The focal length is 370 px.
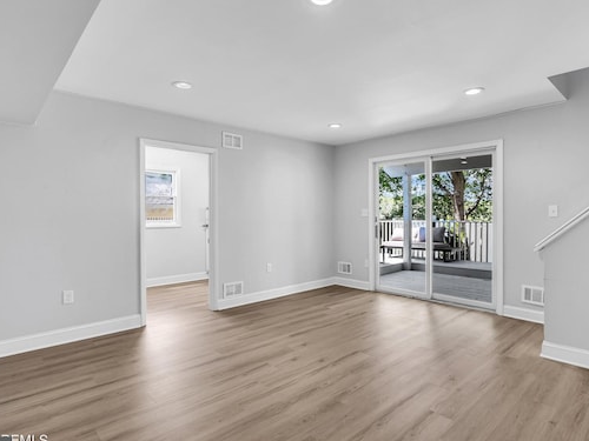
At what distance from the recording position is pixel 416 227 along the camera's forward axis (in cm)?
554

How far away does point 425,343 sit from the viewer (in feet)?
11.4

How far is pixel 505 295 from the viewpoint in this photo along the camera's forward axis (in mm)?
4387

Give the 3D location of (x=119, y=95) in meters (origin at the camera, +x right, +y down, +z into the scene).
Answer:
(-1.72, -1.23, 3.71)

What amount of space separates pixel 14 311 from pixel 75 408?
1539 millimetres

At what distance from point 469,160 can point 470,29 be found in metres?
2.83

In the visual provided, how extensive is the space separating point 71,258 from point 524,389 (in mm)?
4021

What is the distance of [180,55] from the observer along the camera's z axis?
108 inches

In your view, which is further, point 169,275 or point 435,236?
point 169,275

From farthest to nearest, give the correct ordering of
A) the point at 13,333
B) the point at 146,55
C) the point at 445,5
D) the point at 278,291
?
the point at 278,291, the point at 13,333, the point at 146,55, the point at 445,5

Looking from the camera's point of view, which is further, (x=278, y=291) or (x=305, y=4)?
(x=278, y=291)

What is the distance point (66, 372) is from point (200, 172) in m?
4.61

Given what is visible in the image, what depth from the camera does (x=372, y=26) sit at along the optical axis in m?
2.28

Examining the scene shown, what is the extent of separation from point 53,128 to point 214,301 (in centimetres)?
262

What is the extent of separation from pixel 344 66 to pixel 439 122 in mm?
2412

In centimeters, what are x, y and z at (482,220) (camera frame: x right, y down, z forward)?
(250, 0, 486)

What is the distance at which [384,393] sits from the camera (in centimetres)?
255

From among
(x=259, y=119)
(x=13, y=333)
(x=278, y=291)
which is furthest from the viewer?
(x=278, y=291)

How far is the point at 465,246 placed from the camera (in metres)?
5.20

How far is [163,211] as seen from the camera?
6.76 meters

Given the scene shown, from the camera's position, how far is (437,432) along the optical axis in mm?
2094

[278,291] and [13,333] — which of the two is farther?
[278,291]

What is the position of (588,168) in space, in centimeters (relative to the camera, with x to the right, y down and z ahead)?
(307, -54, 377)
